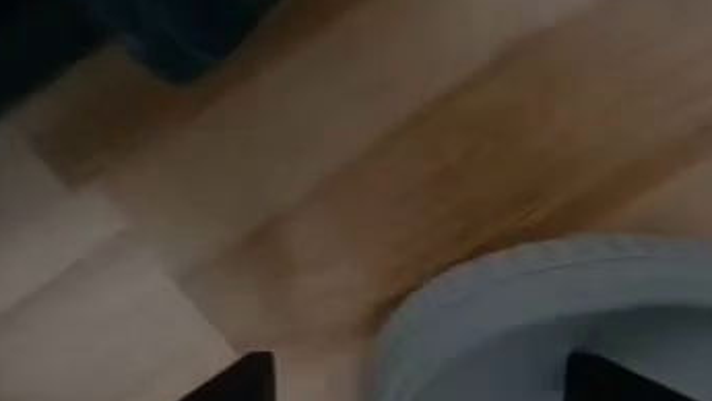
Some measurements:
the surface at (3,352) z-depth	115 mm
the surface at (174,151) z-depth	104 mm
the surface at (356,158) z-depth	106 mm
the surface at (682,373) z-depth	114 mm
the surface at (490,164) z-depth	108 mm
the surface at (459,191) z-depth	109 mm
